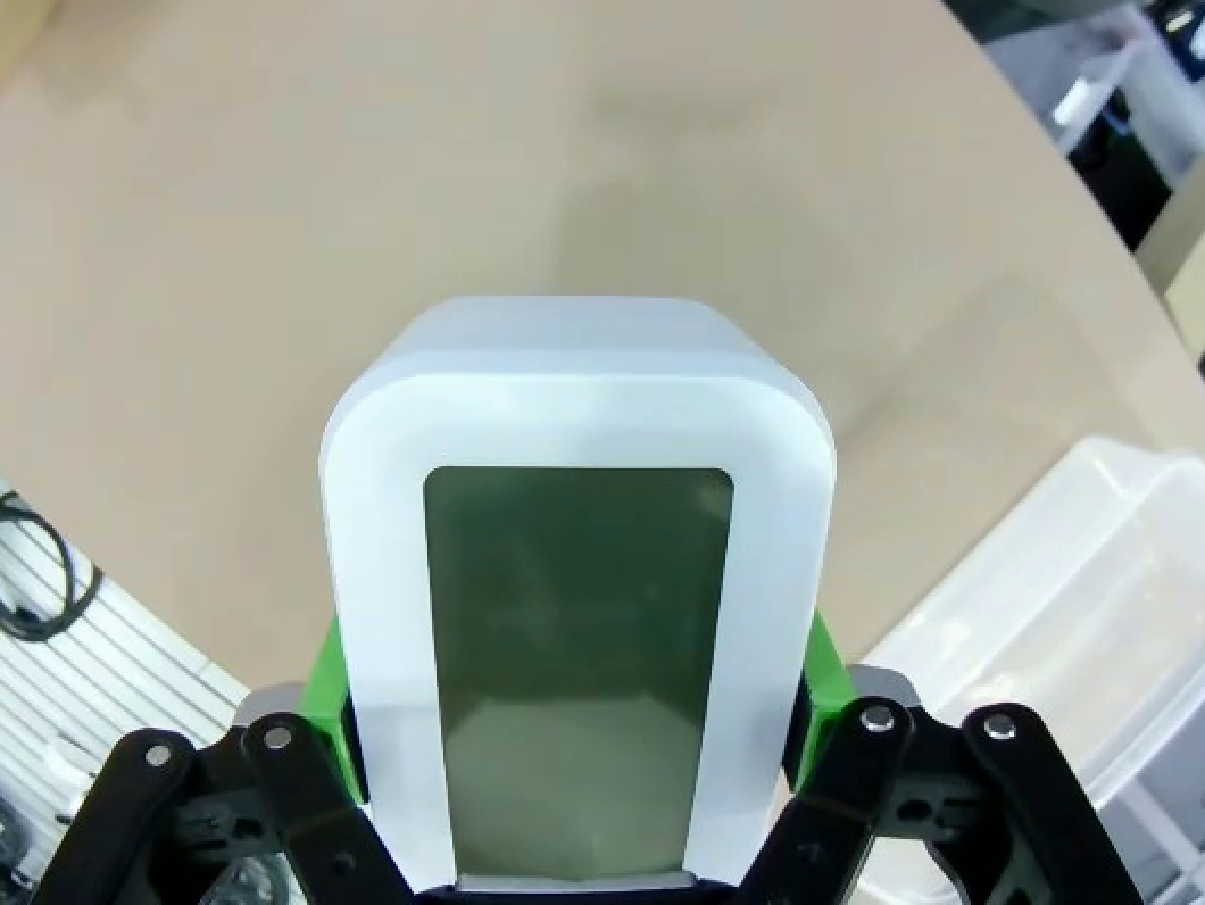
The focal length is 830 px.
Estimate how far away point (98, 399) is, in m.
0.441
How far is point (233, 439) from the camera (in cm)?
45.1
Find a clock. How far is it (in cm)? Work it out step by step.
Pixel: (578, 590)
Opposite edges: (335, 594), (815, 594)
Size in pixels = 815 - 335 = 480 px
Actual size ≈ 6.3 cm
Depth = focal length * actual size / size in pixels = 830 * 6.3 / 480 = 10.9 cm
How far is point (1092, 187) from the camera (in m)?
1.264
